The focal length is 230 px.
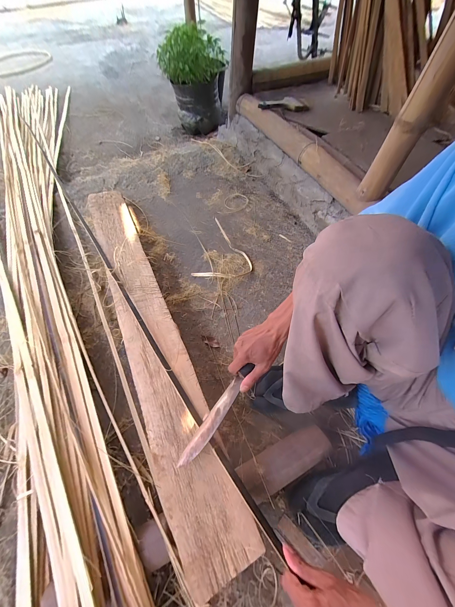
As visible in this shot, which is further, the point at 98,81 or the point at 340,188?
the point at 98,81

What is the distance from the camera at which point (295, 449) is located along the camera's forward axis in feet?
1.523

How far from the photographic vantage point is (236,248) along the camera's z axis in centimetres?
81.0

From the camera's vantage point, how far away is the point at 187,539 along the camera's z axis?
1.171ft

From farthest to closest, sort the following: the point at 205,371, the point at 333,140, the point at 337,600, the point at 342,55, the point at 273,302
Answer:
the point at 342,55
the point at 333,140
the point at 273,302
the point at 205,371
the point at 337,600

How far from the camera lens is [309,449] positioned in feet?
1.524

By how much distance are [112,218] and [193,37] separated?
2.929 ft

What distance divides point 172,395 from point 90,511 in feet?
0.771

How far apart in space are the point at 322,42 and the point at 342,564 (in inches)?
79.54

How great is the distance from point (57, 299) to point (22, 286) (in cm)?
13.0

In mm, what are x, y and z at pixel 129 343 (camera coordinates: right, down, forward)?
(-234, 96, 541)

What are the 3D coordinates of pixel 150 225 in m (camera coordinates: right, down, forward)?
(-0.288, -0.291, 0.849)

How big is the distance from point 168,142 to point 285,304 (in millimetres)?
1225

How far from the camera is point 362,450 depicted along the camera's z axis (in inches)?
19.74

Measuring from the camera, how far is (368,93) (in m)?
0.994

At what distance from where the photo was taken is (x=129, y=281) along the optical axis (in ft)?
2.096

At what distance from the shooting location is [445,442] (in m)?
0.290

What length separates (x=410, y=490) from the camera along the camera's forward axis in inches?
10.16

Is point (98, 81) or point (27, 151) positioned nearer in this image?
point (27, 151)

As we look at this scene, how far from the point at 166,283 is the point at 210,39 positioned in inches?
40.81

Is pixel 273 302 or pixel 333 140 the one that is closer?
pixel 273 302

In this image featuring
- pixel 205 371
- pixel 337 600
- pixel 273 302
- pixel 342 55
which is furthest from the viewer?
pixel 342 55

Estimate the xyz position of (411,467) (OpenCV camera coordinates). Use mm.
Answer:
(227, 203, 280)
